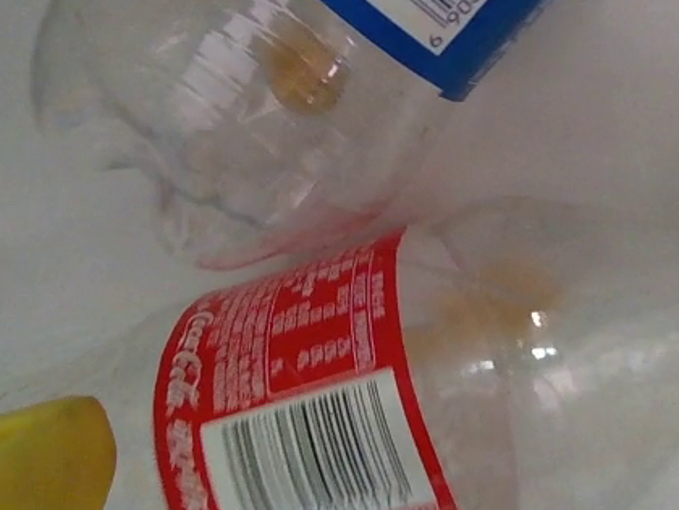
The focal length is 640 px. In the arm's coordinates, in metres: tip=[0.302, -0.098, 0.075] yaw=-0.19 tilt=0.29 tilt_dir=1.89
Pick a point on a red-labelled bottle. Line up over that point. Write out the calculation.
Red-labelled bottle: pixel (369, 436)
Spot straight below the gripper: (428, 428)
Error right in the picture: about -0.008 m
Error up in the picture: about 0.000 m
Picture right, in the arm's axes = (cos(yaw), sin(yaw)) = (cos(-0.19), sin(-0.19)) = (0.982, -0.189)
Picture up, in the arm's axes = (-sin(yaw), cos(yaw)) = (0.189, 0.982)
Move = error right * picture right + error up * picture up = -0.008 * (0.982, -0.189) + 0.000 * (0.189, 0.982) = (-0.008, 0.002) m
Target = tip + move = (0.302, -0.098) + (-0.008, 0.002) = (0.294, -0.096) m
Distance to move = sqrt((-0.008)^2 + 0.002^2) = 0.008 m
Lined up to begin with (within 0.02 m)? 0.008 < 0.02, so yes
